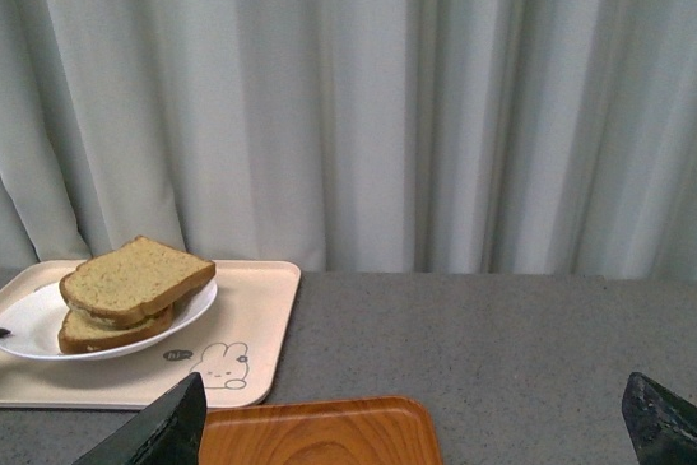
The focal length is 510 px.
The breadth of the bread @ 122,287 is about 129 millimetres.
